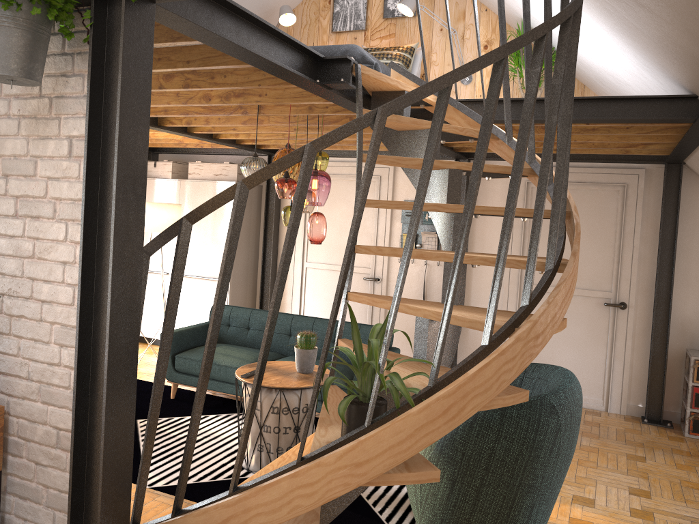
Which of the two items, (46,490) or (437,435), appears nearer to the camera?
(437,435)

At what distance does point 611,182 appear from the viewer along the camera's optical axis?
5.69 m

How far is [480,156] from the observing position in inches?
81.8

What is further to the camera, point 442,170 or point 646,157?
point 646,157

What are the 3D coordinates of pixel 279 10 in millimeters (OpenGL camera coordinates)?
(-796, 2570, -6884)

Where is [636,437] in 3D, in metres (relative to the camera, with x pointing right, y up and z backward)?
(2.40, -1.69, -5.06)

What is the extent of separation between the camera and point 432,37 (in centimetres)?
636

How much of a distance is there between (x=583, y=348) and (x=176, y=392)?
3.85m

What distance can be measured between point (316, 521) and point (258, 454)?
6.28ft

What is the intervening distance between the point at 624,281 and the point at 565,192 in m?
3.48

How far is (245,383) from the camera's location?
12.7 ft

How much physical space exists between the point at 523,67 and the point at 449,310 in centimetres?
396

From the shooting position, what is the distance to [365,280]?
664cm

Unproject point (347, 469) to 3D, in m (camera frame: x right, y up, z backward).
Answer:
(-0.01, -0.74, -1.91)

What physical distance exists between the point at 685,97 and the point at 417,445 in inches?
105

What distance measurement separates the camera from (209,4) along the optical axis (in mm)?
2276

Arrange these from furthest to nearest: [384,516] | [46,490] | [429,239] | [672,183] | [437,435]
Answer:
[429,239] > [672,183] > [384,516] > [46,490] > [437,435]

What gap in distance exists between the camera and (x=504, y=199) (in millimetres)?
6111

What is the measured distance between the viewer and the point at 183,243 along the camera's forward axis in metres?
2.08

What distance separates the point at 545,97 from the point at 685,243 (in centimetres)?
323

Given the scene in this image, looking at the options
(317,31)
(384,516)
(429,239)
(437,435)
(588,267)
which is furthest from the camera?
(317,31)

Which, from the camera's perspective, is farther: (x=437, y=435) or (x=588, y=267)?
(x=588, y=267)

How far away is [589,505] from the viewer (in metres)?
3.76
